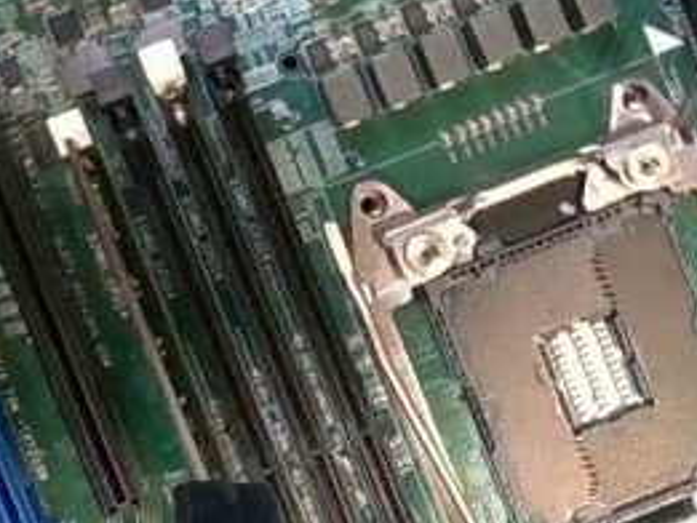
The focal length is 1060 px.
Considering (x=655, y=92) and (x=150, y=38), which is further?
(x=655, y=92)

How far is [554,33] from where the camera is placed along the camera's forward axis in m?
0.211

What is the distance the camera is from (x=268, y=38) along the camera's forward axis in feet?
0.685

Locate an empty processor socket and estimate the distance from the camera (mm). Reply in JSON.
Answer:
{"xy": [588, 364], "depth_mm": 220}

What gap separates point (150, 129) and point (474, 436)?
88mm

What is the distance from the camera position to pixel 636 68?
8.71 inches

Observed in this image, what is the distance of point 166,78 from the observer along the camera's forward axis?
7.36 inches

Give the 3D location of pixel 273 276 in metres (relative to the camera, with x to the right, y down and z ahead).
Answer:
(-0.015, 0.003, 0.209)

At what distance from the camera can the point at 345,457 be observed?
213mm

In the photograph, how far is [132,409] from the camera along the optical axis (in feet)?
0.678

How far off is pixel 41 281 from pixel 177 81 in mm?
46

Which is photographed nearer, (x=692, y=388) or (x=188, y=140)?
(x=188, y=140)

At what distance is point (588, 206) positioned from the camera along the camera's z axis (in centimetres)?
21.9

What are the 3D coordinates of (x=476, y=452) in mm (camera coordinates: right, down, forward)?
(24, 38, 218)

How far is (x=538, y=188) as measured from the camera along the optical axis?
218 mm

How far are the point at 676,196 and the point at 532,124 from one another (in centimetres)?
3.2
